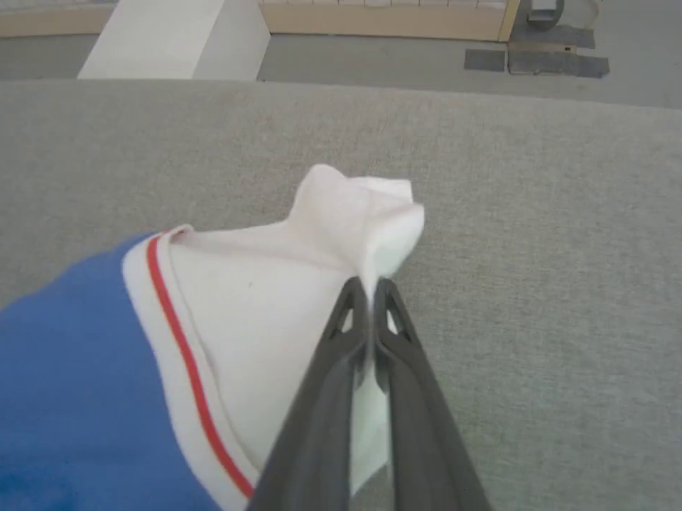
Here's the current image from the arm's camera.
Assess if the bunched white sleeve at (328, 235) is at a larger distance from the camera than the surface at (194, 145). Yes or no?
No.

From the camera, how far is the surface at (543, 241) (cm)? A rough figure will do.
15 cm.

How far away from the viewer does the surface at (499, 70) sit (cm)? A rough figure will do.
About 61 cm from the camera.

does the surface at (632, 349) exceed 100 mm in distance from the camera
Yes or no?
Yes.

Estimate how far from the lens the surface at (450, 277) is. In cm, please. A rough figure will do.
Close to 15 cm.

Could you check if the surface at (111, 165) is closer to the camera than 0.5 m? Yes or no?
Yes.

